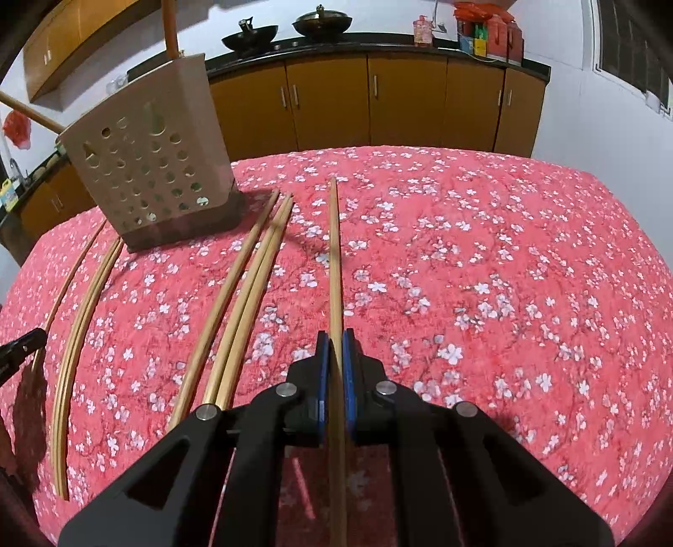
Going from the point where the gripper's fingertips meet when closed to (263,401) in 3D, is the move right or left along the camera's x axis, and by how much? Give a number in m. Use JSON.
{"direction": "left", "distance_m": 0.023}

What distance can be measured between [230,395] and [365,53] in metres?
1.32

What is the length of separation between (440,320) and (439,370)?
0.098ft

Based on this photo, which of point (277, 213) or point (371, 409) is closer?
point (371, 409)

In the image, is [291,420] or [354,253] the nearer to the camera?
[291,420]

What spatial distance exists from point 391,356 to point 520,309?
0.09 meters

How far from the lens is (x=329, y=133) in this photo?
3.891 ft

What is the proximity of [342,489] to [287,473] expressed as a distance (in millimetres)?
25

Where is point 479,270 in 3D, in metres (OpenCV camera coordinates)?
(0.096, -0.002, 0.155)

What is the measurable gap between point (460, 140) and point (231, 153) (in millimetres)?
1277

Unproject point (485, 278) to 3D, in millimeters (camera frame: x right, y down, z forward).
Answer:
(98, 3, 150)

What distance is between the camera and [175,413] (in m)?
0.10

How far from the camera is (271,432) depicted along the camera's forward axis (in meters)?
0.06

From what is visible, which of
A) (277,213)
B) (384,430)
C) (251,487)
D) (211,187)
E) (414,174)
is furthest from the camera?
(414,174)

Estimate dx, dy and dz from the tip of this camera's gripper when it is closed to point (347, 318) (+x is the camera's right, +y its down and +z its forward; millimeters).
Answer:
(5, -12, 11)

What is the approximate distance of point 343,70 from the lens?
933 mm

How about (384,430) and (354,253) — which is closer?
(384,430)

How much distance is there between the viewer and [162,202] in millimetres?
170

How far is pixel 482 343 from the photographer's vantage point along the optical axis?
0.399 feet

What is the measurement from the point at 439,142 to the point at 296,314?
146.9 centimetres

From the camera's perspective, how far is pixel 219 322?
0.468 feet

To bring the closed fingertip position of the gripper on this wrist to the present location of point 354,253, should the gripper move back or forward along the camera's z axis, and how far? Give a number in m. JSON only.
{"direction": "forward", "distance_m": 0.043}

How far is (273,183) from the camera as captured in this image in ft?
0.80

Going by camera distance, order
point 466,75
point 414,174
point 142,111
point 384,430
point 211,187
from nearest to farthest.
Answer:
point 384,430 → point 142,111 → point 211,187 → point 414,174 → point 466,75

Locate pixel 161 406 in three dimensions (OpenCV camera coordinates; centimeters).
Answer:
(-9.8, 7.5, 10.7)

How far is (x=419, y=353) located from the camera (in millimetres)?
123

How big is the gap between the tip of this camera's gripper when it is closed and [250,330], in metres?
0.05
